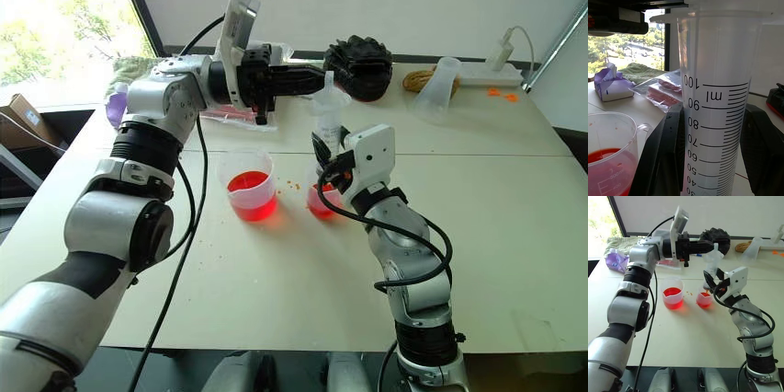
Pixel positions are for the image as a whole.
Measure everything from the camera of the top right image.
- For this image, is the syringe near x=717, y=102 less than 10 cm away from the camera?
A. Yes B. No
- A.
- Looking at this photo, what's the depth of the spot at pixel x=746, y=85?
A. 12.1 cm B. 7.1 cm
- B.
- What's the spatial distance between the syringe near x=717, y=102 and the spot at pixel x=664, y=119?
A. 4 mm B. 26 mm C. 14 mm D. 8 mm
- B.
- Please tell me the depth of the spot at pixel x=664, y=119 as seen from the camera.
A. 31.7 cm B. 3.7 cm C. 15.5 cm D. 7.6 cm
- D.
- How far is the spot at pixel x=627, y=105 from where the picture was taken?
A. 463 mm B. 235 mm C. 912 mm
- A.
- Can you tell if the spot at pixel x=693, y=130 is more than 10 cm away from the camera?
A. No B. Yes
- A.
